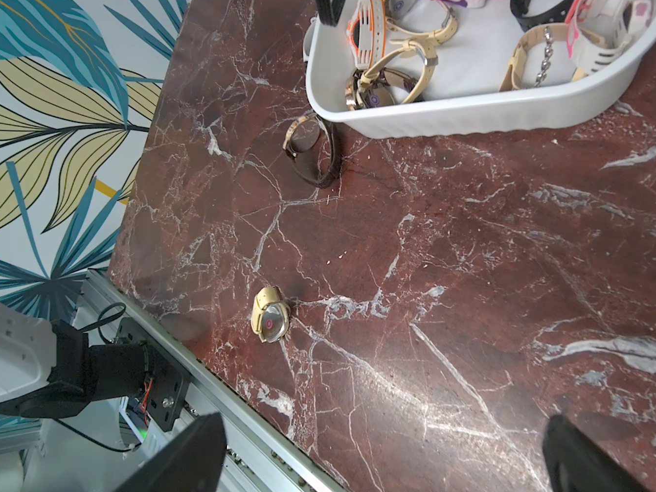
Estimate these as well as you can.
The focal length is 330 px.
**which vertical way in the frame should the gripper move to line up with the white storage box at pixel x=462, y=106?**
up

**Should the gripper move to the right or to the left in order to pull away from the white storage box at pixel x=462, y=106?**
left

**What is the camera-frame offset (left/right, up/down, forward/back) of the beige watch at pixel x=413, y=47 relative to the white storage box at pixel x=462, y=106? [cm]**
2.4 left, then 6.2 up, then 5.1 forward

